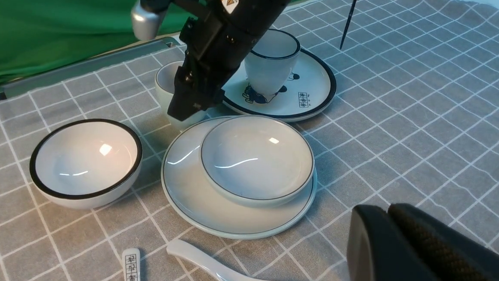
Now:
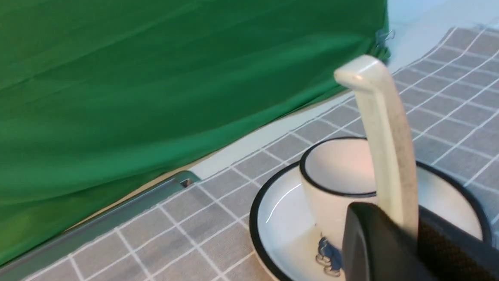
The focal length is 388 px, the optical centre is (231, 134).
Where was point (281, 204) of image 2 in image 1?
hidden
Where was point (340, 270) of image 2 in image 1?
[254, 101]
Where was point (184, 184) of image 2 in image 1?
[168, 45]
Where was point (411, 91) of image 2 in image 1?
[331, 13]
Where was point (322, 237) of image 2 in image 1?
[249, 85]
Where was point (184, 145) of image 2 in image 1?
[171, 18]
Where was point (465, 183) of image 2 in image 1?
[336, 73]
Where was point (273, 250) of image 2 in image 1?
hidden
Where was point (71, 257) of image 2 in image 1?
[95, 73]
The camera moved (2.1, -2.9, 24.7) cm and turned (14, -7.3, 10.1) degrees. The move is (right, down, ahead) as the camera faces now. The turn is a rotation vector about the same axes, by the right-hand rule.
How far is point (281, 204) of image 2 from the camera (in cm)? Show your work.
Match in image 1: hidden, so can't triangulate
Depth ≈ 36.5 cm
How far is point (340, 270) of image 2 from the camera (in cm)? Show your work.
Match in image 1: (254, 101)
Lens distortion: small
With the camera's turn undone = (254, 101) rotated by (-14, 7.3, -10.1) degrees = (307, 188)
Shift in y = 188 - 270 = -82 px
Pixels from centre = 188 - 134 = 54 px
Depth = (focal length × move down - pixels from centre × move ahead) / shift = (388 × (-2.9) - 54 × 24.7) / (-82) = (-1125.2 - 1333.8) / (-82) = -2459 / (-82) = 30.0 cm
